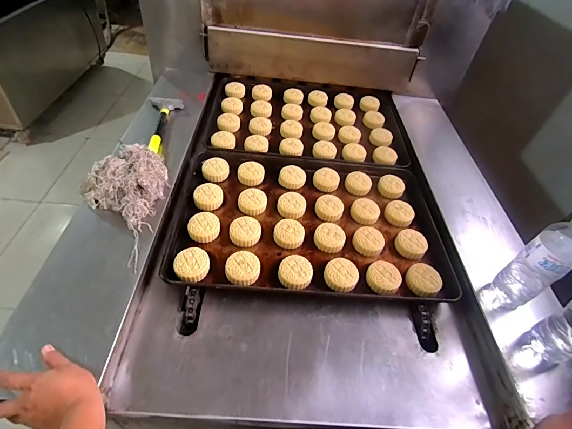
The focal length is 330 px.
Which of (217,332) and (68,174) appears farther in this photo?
(68,174)

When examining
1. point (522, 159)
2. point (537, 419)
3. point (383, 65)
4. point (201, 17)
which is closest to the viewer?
point (537, 419)

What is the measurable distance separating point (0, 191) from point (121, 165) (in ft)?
5.395

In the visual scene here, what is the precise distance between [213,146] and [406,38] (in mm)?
717

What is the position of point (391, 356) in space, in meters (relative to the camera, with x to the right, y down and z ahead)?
(0.193, 0.257, 0.625)

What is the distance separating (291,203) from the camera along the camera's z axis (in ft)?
2.555

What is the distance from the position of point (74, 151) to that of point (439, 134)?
2069 mm

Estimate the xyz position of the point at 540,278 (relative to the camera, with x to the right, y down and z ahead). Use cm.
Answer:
(45.5, 11.3, 60.5)

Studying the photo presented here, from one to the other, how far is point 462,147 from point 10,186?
2258mm

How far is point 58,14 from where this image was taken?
2090mm

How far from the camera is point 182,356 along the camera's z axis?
58.0 cm

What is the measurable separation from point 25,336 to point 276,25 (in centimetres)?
100.6

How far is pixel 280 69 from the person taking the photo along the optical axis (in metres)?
1.091

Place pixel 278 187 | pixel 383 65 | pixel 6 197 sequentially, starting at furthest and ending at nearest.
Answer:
pixel 6 197 → pixel 383 65 → pixel 278 187

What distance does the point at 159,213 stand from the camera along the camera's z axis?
701mm

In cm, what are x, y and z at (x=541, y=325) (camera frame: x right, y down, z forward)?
(45.9, 19.8, 61.4)

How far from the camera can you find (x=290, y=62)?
1077 mm

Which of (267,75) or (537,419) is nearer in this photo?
(537,419)

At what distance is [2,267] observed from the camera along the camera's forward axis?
60.30 inches

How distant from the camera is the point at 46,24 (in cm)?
203.0

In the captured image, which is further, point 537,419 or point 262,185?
point 262,185

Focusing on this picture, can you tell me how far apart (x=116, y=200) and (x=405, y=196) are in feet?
2.295

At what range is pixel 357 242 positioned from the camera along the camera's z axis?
0.743 meters
